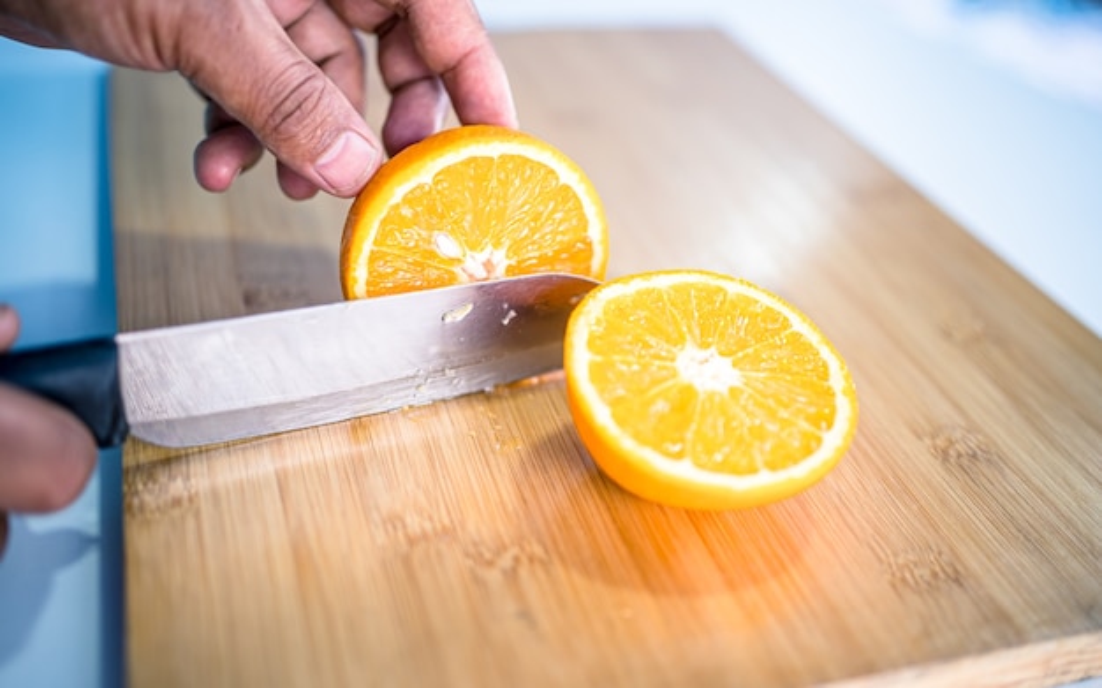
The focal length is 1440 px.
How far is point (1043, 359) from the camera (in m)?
0.430
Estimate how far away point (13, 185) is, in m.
0.488
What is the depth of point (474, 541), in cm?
35.6
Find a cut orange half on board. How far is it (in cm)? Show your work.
Pixel: (706, 391)
Endpoints: (569, 342), (851, 437)
Apparent size = sqrt((851 - 569)^2 + (437 - 342)^2) = 298 px
Physical size ≈ 7.4 cm
Depth = focal length * physical size / apparent size = 1440 * 7.4 / 298 = 35.8 cm
